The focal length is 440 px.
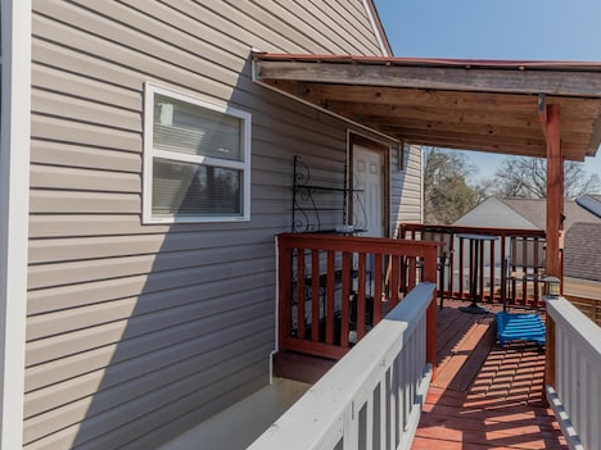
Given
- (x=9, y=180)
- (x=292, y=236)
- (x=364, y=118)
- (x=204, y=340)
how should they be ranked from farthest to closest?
(x=364, y=118) → (x=292, y=236) → (x=204, y=340) → (x=9, y=180)

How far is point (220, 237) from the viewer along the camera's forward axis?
3.49m

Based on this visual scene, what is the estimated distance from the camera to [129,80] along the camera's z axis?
9.13 feet

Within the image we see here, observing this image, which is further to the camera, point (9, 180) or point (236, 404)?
point (236, 404)

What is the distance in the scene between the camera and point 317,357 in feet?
12.7

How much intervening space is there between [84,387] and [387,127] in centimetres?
485

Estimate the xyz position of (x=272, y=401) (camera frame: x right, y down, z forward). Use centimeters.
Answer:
(-25, 164, 403)

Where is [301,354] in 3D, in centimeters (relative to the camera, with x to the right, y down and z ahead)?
(1, 119, 400)

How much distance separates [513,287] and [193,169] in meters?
5.48

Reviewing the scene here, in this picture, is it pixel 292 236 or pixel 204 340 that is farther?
pixel 292 236

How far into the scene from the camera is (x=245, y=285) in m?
3.75

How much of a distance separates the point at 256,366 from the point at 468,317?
305 cm

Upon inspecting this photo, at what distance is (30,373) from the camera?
2233 mm

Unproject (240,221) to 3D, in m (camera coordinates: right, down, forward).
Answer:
(-0.50, -0.03, 3.68)

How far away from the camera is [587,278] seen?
12.4 meters

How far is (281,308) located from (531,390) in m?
2.15

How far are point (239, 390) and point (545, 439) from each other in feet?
7.45

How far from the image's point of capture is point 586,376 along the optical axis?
7.05ft

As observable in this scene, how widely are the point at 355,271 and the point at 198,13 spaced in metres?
3.43

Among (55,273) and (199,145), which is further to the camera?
(199,145)

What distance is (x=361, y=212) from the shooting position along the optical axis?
5987mm

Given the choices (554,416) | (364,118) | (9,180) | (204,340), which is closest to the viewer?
(9,180)

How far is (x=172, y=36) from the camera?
3108 millimetres
